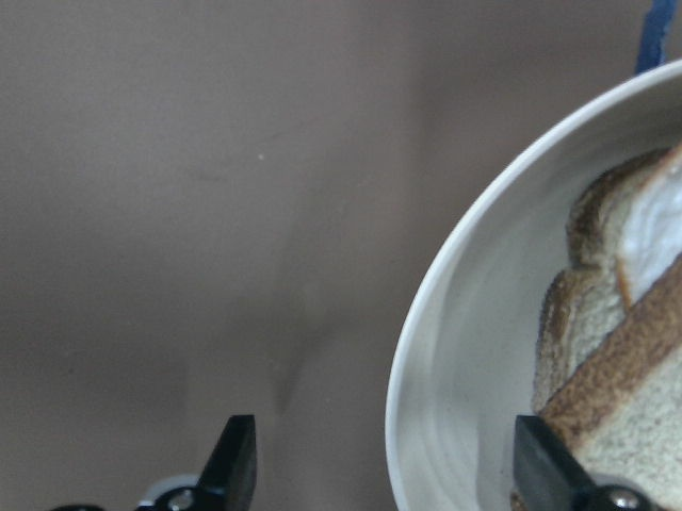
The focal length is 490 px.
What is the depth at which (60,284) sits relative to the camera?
0.142 m

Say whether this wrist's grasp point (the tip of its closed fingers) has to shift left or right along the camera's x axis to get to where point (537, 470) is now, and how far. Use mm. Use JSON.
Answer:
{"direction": "right", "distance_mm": 39}

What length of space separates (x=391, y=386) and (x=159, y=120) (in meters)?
0.098

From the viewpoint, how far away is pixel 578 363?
146mm

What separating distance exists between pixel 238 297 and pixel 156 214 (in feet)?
0.111

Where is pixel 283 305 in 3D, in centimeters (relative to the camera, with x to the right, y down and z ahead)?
(-1.8, 1.5, 15.2)

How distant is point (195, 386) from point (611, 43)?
16.1 centimetres

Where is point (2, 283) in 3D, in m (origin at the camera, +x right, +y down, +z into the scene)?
(-0.097, 0.007, 0.140)

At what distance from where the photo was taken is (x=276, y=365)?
6.23 inches

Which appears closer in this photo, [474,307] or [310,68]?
[310,68]

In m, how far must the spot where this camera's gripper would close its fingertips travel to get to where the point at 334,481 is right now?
0.030

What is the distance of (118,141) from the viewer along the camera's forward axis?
0.437 ft

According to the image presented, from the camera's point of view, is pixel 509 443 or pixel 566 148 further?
pixel 509 443

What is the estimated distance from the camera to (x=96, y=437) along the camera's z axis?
6.21 inches

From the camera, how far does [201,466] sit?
6.52 inches

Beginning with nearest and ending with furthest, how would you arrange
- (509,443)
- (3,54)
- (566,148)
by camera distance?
(3,54) → (566,148) → (509,443)

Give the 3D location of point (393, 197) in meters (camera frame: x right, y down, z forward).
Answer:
(0.015, -0.018, 0.147)

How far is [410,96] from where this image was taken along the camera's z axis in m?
0.139

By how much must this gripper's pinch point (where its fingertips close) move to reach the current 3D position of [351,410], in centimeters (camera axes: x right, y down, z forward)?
(-1.0, -0.6, 0.6)

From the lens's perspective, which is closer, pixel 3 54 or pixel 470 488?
pixel 3 54

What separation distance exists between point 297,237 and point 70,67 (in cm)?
7.4

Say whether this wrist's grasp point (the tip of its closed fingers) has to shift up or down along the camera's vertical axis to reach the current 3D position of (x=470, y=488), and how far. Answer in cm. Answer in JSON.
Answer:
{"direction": "down", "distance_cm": 2.2}

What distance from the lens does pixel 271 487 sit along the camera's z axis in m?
0.171

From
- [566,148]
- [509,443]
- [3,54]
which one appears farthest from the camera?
[509,443]

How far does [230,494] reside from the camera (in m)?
0.117

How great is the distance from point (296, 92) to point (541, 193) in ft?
0.258

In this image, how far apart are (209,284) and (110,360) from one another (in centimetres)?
3.9
